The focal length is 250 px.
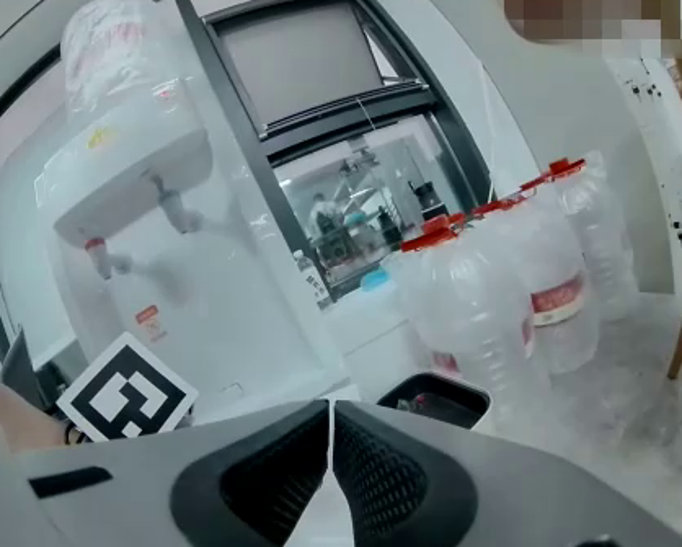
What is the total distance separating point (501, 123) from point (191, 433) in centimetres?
118.2

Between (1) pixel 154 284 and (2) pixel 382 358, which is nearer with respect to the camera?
(1) pixel 154 284

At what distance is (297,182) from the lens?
3.443 feet

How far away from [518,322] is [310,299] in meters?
0.447

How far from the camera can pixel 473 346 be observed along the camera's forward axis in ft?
1.521

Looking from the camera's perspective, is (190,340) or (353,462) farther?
(190,340)

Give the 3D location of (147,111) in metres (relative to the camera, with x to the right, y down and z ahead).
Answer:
(-0.244, -0.208, 0.233)

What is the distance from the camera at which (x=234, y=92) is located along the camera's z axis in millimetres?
860

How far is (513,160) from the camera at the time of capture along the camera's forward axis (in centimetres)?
84.0

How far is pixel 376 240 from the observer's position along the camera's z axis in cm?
120.6

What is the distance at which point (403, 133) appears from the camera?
119.0 cm

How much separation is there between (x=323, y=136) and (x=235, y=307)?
925mm

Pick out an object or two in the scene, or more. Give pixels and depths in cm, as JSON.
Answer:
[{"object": "dispenser", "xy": [152, 209], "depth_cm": 26.8}]

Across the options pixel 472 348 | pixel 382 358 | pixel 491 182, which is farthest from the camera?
pixel 491 182

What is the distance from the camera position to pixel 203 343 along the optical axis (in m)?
0.274

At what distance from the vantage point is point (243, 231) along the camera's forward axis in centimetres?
28.6

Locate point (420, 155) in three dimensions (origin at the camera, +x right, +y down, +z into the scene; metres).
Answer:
(0.430, -0.643, 1.247)

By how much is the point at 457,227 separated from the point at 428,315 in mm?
209
